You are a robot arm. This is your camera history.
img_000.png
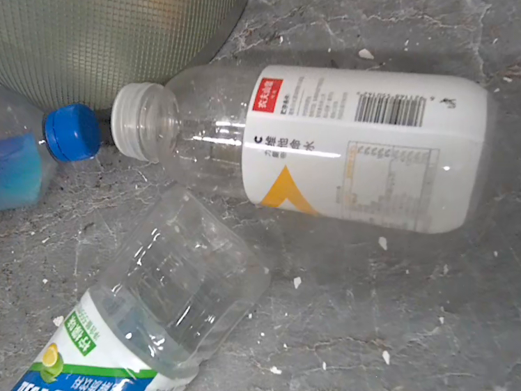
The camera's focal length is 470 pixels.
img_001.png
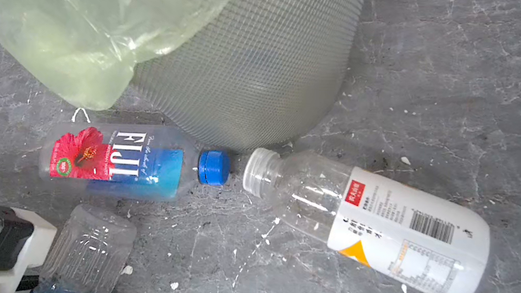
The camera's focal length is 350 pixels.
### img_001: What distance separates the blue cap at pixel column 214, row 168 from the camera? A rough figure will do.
0.31 m

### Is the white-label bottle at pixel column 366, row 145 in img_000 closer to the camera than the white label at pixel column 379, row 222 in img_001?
yes

